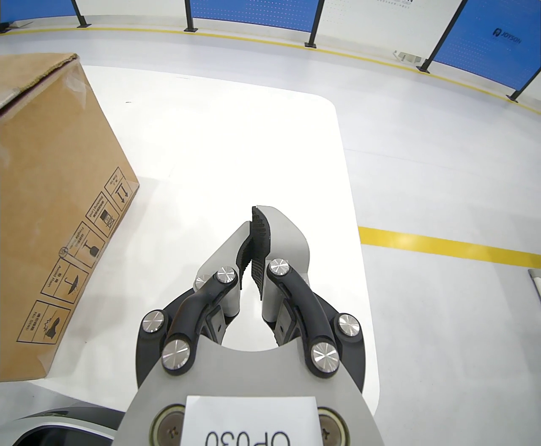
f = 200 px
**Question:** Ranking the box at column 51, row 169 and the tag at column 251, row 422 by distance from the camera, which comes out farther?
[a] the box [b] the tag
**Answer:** a

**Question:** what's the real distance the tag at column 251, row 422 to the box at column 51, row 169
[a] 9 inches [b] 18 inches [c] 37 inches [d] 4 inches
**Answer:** a

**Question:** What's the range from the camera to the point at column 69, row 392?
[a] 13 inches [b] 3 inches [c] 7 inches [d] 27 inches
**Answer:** c

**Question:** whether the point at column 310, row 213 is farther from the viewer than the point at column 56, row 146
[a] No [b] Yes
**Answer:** b

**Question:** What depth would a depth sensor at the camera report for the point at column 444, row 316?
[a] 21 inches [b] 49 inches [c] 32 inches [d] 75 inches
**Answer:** c

